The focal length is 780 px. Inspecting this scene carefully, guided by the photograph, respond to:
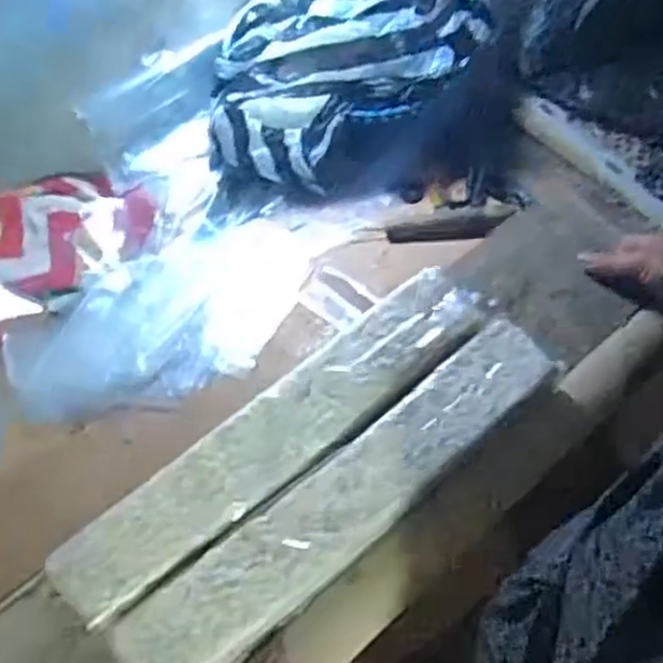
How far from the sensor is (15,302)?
852mm

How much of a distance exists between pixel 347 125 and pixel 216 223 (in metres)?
0.19

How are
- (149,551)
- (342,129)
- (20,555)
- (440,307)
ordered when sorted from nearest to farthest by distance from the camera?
1. (149,551)
2. (440,307)
3. (20,555)
4. (342,129)

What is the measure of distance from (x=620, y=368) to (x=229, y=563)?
35.2cm

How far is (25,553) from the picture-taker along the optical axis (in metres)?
0.73

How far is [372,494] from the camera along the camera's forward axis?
1.825 ft

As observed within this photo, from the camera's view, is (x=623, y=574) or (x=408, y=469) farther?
(x=408, y=469)

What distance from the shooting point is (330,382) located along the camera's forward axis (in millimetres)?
607

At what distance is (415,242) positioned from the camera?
2.830 ft

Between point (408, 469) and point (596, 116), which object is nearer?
point (408, 469)

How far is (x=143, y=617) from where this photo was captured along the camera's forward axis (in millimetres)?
522

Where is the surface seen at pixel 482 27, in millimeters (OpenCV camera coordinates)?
(171, -344, 884)

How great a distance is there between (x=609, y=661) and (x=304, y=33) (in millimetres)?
715

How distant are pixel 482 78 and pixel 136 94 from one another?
1.331 feet

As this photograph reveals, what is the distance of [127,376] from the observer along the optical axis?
78.3cm

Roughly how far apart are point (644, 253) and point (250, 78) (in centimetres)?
47.6

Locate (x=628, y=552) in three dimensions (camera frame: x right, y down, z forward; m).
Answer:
(0.154, 0.115, 0.400)

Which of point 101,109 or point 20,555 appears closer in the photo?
point 20,555

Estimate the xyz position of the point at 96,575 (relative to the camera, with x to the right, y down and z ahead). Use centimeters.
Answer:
(-16.3, 16.9, 55.0)

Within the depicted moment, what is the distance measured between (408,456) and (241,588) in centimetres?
14.7

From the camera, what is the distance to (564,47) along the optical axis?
89.5 centimetres

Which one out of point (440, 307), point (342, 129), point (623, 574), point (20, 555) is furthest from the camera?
point (342, 129)

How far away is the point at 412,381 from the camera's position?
0.61 m
